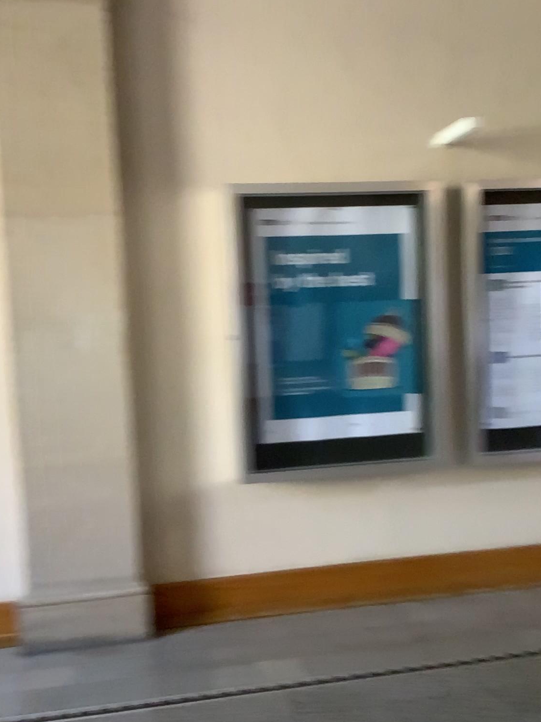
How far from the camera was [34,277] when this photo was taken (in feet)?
11.9

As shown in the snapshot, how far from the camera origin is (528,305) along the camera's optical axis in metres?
4.16

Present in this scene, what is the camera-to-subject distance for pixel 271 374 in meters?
3.92

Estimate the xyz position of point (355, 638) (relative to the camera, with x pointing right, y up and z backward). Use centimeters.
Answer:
(40, -132, -367)

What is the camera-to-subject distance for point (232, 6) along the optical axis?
12.6 ft

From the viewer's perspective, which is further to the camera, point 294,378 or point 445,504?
point 445,504

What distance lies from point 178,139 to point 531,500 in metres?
2.75

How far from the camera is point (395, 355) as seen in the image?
4.06m

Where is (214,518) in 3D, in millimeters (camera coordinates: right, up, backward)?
(-289, -815, -4003)

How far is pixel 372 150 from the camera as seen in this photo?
4.03 meters

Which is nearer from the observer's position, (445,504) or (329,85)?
(329,85)

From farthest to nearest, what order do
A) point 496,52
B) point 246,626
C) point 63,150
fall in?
point 496,52, point 246,626, point 63,150

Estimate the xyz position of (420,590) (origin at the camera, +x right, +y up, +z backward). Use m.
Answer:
(0.81, -1.25, -4.18)

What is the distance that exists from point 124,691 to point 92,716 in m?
0.20

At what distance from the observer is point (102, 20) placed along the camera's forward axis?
370 centimetres

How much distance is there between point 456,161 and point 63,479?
261 centimetres

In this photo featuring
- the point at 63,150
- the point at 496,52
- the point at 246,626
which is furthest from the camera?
the point at 496,52

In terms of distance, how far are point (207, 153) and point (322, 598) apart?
2368 mm

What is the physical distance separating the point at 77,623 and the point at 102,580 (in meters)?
0.23

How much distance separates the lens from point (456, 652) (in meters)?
3.46

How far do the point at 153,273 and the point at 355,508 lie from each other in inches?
64.3

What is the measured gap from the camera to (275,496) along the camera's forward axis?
4.06m

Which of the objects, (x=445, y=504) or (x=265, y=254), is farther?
(x=445, y=504)
